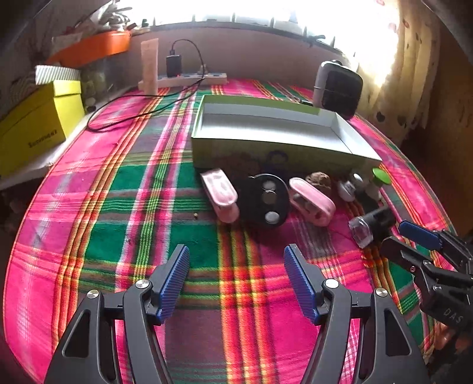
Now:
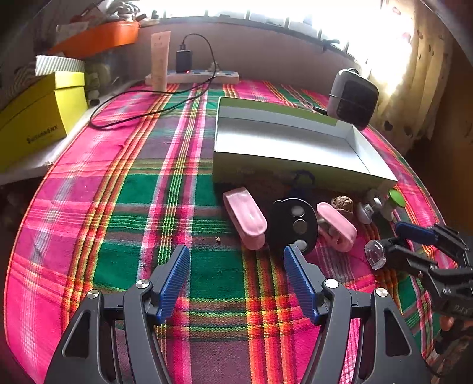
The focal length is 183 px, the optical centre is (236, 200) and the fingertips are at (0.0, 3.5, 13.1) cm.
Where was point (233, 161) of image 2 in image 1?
[210, 145]
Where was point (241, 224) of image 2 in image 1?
[213, 197]
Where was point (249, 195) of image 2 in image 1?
[222, 173]
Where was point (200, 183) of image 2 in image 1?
[183, 169]
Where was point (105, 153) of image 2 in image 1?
[101, 151]
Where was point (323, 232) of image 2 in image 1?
[299, 206]
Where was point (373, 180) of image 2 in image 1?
[355, 160]
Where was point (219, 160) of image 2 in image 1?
[197, 145]
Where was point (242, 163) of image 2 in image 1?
[219, 147]
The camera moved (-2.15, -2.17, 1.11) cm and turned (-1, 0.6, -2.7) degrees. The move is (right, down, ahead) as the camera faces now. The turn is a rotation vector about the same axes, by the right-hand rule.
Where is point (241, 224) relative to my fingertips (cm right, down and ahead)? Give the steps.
In image 1: (213, 197)
Lens distortion: small
Without the rotation = (213, 197) rotated by (1, -0.6, 2.7) degrees = (211, 193)
Parallax in y = 193 - 224 = -31 px
Pixels from centre = 193 - 200 = -7 px
Depth = (focal length * move down - pixels from centre * move ahead) / parallax = (183 * (-2.17) - (-7) * 1.11) / (-31) = (-397.11 - (-7.77)) / (-31) = -389.34 / (-31) = 12.6 cm
Right of the camera = (x - centre x) * depth / focal length = (241 - 236) * 12.6 / 183 = 0.3 cm
Down from the camera = (y - centre y) * depth / focal length = (224 - 200) * 12.6 / 183 = 1.7 cm
From the fingertips = (right, down, depth) - fingertips = (0.3, 1.7, 12.6) - (0.0, 3.5, 13.1) = (0.3, -1.8, -0.5) cm
Between the fingers? no
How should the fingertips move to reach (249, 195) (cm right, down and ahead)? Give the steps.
In image 1: (222, 173)
Lens distortion: small
Without the rotation = (222, 173) rotated by (1, -0.6, 2.7) degrees = (221, 169)
Parallax in x = 221 - 249 = -28 px
Pixels from centre = 221 - 236 = -15 px
Depth = (focal length * move right - pixels from centre * move ahead) / parallax = (183 * (-2.15) - (-15) * 1.11) / (-28) = (-393.45 - (-16.65)) / (-28) = -376.8 / (-28) = 13.5 cm
Right of the camera = (x - centre x) * depth / focal length = (249 - 236) * 13.5 / 183 = 1.0 cm
Down from the camera = (y - centre y) * depth / focal length = (195 - 200) * 13.5 / 183 = -0.4 cm
From the fingertips = (right, down, depth) - fingertips = (1.0, -0.4, 13.5) - (0.0, 3.5, 13.1) = (1.0, -3.9, 0.4) cm
Between the fingers? no
